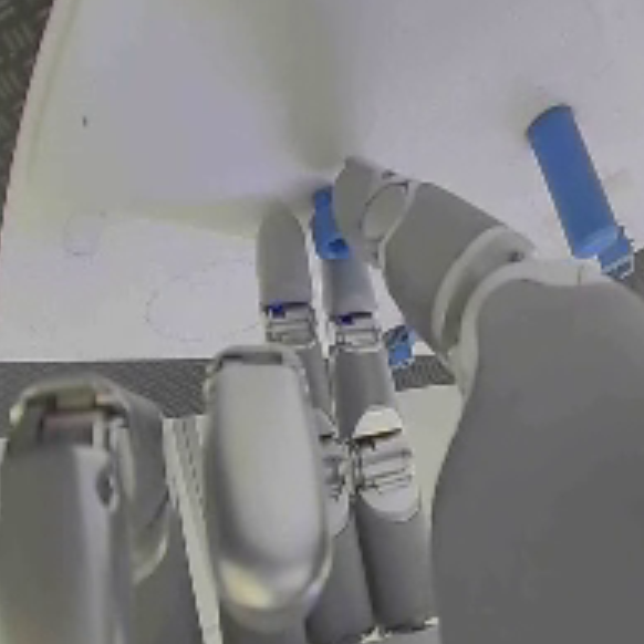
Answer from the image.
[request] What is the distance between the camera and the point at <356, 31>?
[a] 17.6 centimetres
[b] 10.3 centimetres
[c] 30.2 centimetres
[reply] b
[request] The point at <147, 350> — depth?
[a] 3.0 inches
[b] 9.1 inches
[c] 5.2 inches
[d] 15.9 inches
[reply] b
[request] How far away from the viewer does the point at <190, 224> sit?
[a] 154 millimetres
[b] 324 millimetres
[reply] a
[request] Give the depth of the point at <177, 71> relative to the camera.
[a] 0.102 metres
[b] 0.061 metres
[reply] a
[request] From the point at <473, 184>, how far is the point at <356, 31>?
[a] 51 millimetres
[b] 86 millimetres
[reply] b
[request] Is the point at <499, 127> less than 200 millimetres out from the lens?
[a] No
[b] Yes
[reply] b
